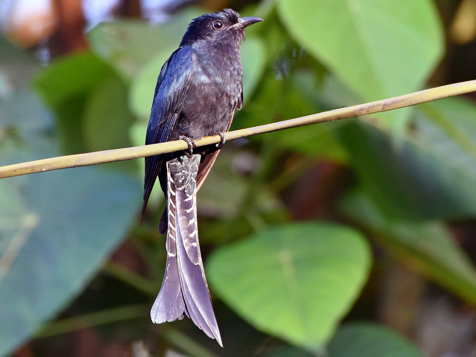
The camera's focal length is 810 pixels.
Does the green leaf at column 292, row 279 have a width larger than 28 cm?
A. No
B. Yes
A. No
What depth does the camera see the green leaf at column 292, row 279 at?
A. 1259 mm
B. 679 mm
B. 679 mm
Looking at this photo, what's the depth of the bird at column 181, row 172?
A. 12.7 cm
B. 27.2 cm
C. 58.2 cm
C. 58.2 cm
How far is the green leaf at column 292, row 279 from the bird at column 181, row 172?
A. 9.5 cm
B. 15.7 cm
B. 15.7 cm
